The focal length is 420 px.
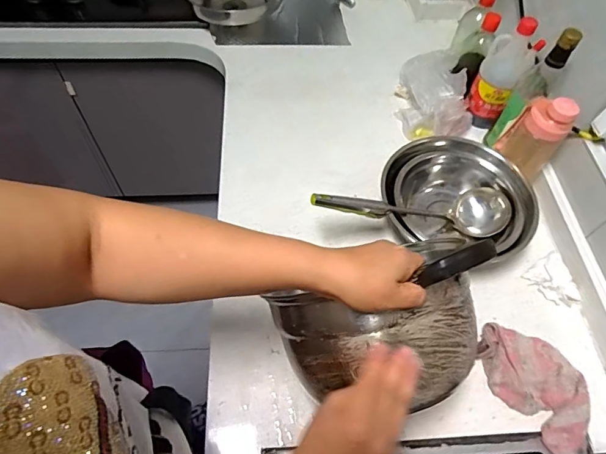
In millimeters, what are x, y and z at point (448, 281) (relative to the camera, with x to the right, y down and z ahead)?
(145, 55, 424)

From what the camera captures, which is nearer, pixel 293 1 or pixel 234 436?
pixel 234 436

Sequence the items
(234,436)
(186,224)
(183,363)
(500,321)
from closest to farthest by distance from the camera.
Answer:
(186,224) → (234,436) → (500,321) → (183,363)

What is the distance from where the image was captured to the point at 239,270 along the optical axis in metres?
0.352

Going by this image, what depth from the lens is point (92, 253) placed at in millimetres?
325

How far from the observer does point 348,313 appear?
0.407 meters

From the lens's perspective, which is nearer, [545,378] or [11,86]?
[545,378]

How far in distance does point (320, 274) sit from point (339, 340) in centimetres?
9.7

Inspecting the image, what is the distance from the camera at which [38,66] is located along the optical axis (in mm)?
1135

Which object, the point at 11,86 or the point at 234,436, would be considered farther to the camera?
the point at 11,86

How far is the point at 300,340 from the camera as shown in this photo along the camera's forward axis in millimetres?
445

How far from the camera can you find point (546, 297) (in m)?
0.672

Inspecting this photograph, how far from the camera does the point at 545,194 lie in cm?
75.0

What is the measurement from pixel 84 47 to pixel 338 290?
3.215 ft

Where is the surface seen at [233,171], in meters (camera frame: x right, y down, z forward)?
(-0.126, -0.101, 0.765)

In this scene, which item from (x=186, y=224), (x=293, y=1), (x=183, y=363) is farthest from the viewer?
(x=183, y=363)

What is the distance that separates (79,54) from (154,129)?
300 millimetres

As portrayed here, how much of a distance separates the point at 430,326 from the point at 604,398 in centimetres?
39.6

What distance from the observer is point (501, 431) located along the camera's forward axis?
22.52 inches

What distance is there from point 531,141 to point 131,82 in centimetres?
98.7

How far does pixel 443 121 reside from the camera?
0.788 m

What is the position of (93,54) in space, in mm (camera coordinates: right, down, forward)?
(-504, -416, 1021)

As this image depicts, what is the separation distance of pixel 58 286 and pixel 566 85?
2.592 ft
